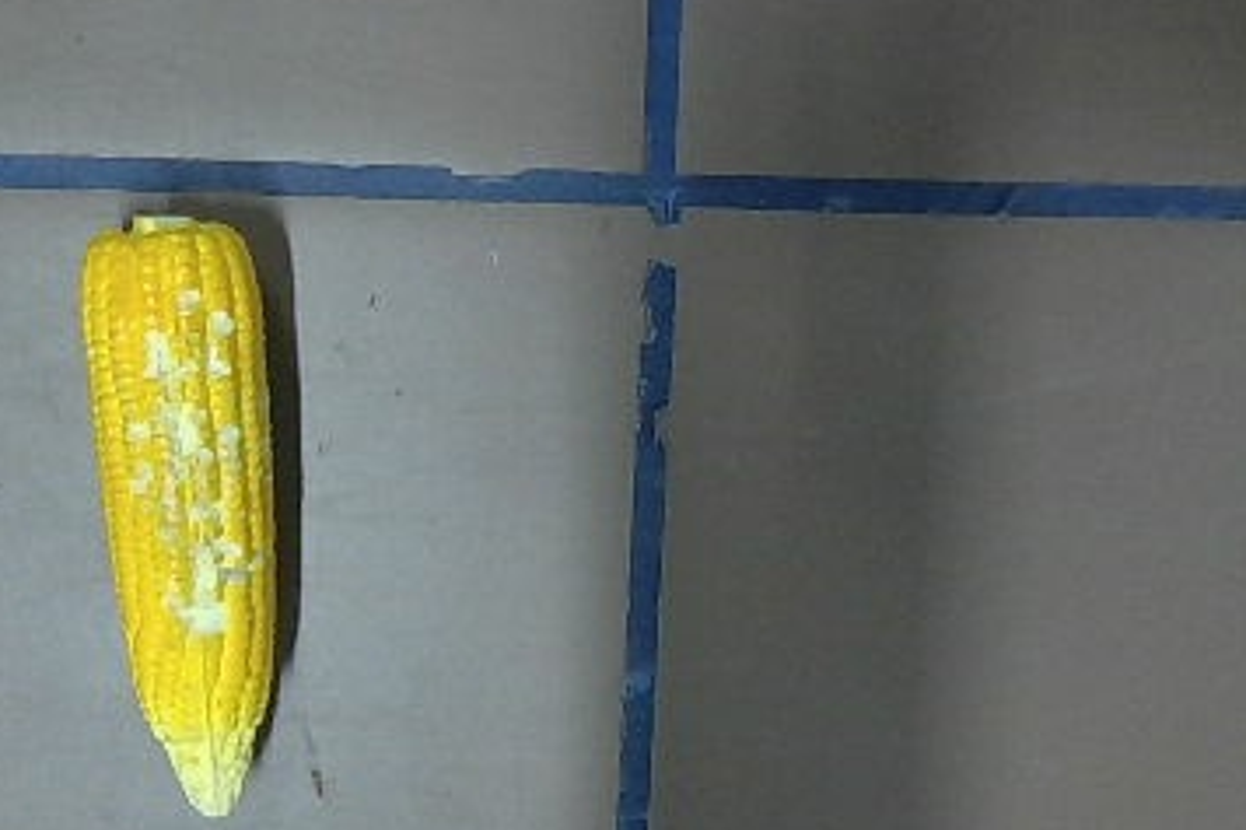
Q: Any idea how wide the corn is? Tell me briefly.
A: Somewhere near 1.9 in.
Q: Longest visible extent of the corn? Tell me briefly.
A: Roughly 7.2 in at its longest.
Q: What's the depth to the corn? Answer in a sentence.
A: It's 17.9 in away.
